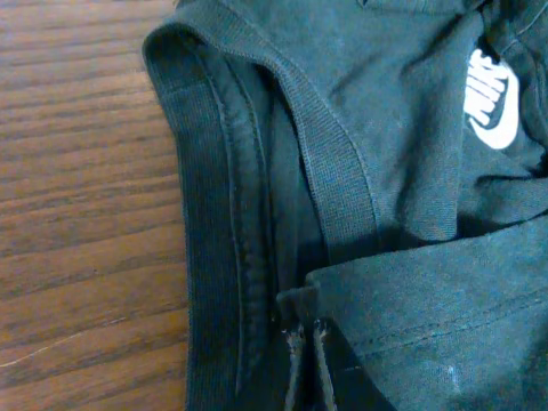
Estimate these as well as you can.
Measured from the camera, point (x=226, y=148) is 110 millimeters away.
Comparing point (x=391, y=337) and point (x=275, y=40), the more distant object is point (x=275, y=40).
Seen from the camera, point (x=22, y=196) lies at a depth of 106 millimeters.
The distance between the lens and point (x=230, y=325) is 102 millimeters.
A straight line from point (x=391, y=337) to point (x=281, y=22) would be 103 millimeters long.
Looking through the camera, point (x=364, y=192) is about 111 millimeters away.
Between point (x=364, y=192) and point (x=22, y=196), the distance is 95 millimeters.
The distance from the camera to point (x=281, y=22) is 122 millimeters.
